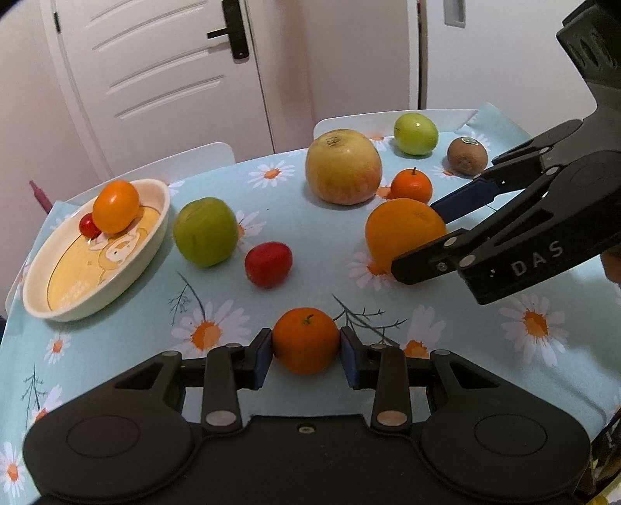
the small mandarin vs the daisy-print cloth nearer: The small mandarin.
real distance the orange fruit at (116, 206) to the daisy-print cloth at (135, 310): 12 cm.
gripper opening for the red fruit at (268, 263): 3 cm.
the orange fruit at (116, 206) depth value: 25 cm.
more remote of the kiwi and the green apple at (205, 231): The kiwi.
